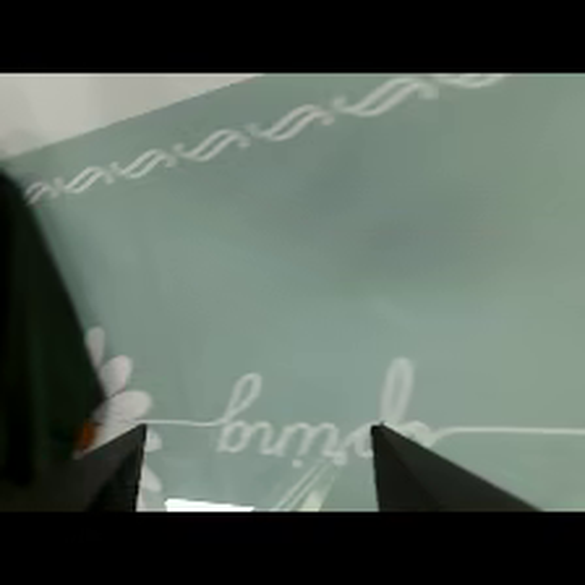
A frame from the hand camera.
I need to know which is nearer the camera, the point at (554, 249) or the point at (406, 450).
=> That would be the point at (406, 450).
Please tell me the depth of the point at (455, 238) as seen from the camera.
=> 0.216 meters from the camera.
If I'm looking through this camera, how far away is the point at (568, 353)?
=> 0.206 meters.
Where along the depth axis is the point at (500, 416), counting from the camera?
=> 0.222 meters or so.
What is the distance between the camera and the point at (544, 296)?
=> I'd estimate 0.206 meters.
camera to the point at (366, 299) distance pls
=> 0.236 meters from the camera.
